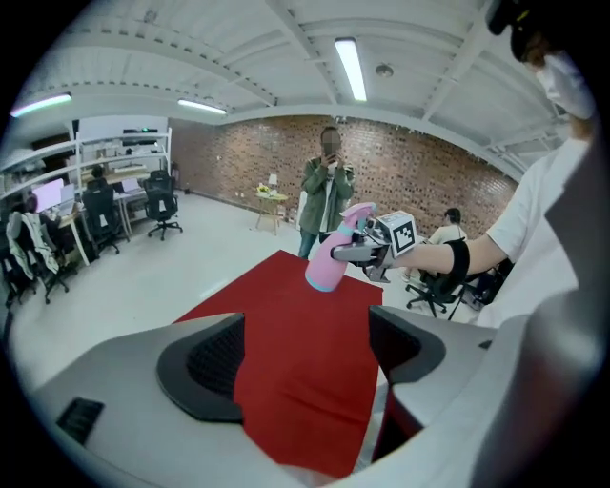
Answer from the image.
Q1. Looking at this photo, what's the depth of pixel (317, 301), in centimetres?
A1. 52.5 centimetres

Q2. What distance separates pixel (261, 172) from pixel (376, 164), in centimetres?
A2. 253.4 centimetres

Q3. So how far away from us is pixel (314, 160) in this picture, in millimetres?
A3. 1108 millimetres

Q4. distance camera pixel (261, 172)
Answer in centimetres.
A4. 317.9 centimetres

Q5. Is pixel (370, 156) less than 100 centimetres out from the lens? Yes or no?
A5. no

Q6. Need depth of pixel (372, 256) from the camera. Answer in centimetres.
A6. 26.2 centimetres

